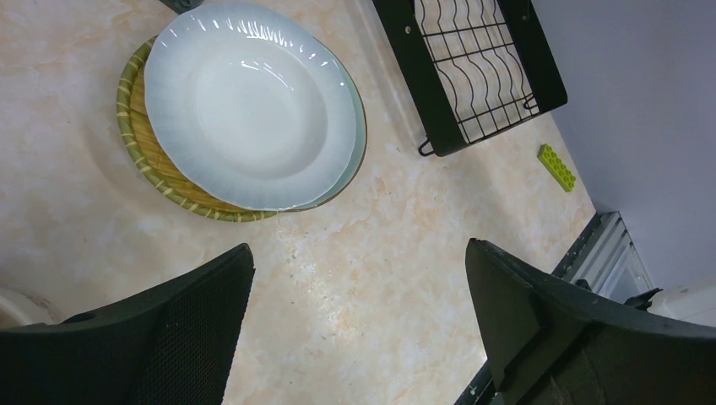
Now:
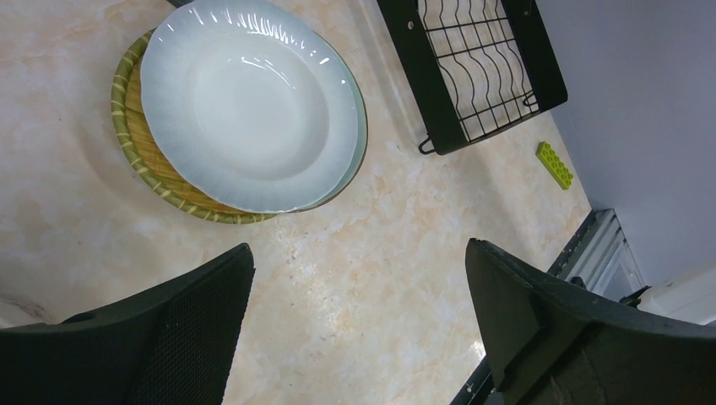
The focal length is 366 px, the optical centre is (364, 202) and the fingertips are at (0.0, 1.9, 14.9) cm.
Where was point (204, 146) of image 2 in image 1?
[206, 146]
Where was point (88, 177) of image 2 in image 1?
[94, 177]
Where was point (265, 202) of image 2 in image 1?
[264, 200]
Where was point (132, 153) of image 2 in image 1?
[136, 153]
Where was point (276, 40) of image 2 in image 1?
[275, 45]
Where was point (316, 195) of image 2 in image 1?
[314, 194]
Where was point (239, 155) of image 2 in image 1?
[239, 155]
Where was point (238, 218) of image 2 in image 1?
[238, 216]
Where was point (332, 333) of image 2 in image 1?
[332, 332]
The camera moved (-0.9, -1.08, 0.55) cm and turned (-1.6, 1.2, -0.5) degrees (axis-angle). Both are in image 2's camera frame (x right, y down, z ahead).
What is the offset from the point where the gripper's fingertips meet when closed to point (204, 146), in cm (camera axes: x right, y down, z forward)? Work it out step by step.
In image 1: (206, 146)
Lens distortion: small
Corrected for the turn = (206, 146) rotated by (1.6, -1.2, 0.5) degrees = (197, 133)
Parallax in y = 133 − 146 = -13 px
Pixels from centre = 133 − 202 = -69 px
Depth = (focal length × move down − pixels from centre × move ahead) ÷ parallax = (366 × (-1.08) − (-69) × 0.55) ÷ (-13) = (-395.28 − (-37.95)) ÷ (-13) = -357.33 ÷ (-13) = 27.5 cm
Right of the camera = (x − centre x) × depth ÷ focal length = (204 − 364) × 27.5 ÷ 366 = -12.0 cm
Down from the camera = (y − centre y) × depth ÷ focal length = (146 − 202) × 27.5 ÷ 366 = -4.2 cm
From the fingertips = (right, down, depth) − fingertips = (-12.0, -4.2, 27.5) − (0.0, 1.9, 14.9) = (-12.0, -6.1, 12.6) cm
Would the fingertips close on that exact spot? no
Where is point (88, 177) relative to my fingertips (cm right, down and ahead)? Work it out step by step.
In image 1: (94, 177)
Lens distortion: small
Corrected for the turn = (94, 177) rotated by (1.6, -1.2, 0.5) degrees = (82, 164)
Parallax in y = 164 − 177 = -13 px
Pixels from centre = 164 − 202 = -38 px
Depth = (focal length × move down − pixels from centre × move ahead) ÷ parallax = (366 × (-1.08) − (-38) × 0.55) ÷ (-13) = (-395.28 − (-20.9)) ÷ (-13) = -374.38 ÷ (-13) = 28.8 cm
Right of the camera ≈ -22.0 cm
Down from the camera ≈ -2.0 cm
From the fingertips = (right, down, depth) − fingertips = (-22.0, -2.0, 28.8) − (0.0, 1.9, 14.9) = (-22.0, -3.9, 13.9) cm
Would the fingertips close on that exact spot? no
